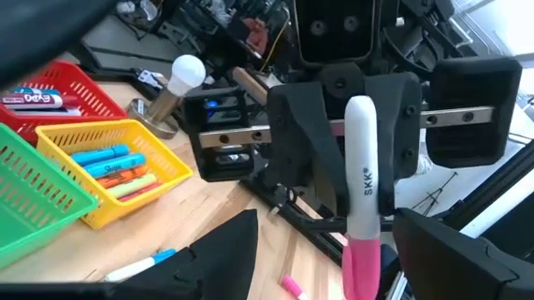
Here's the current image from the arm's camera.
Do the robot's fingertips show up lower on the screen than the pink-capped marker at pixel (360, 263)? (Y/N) N.
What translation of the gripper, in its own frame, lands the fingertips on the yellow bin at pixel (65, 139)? Left: 10.5 inches; down: 0.9 inches; forward: 8.7 inches.
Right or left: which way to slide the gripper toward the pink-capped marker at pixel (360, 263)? Right.
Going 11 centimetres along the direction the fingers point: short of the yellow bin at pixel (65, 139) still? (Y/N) Y.
